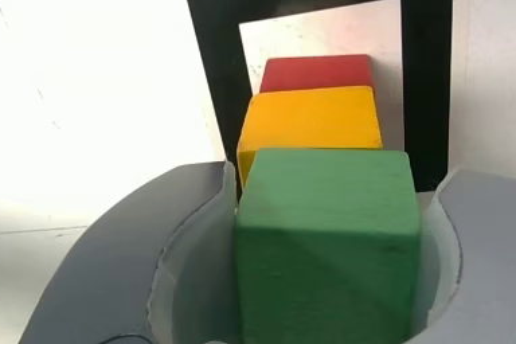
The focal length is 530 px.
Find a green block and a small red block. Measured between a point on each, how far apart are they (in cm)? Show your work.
Green block: at (328, 218), depth: about 10.6 cm
Small red block: at (313, 73), depth: about 19.6 cm
Difference in the image plane: about 5.5 cm
Depth difference = 19.6 - 10.6 = 9.0 cm
Straight-line distance = sqrt(difference in the image plane^2 + depth difference^2) = sqrt(5.5^2 + 9.0^2) = 10.5 cm
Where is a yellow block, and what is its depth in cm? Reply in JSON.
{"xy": [332, 117], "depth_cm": 15.3}
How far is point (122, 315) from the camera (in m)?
0.079
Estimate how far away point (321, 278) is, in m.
0.108
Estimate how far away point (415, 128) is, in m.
0.221
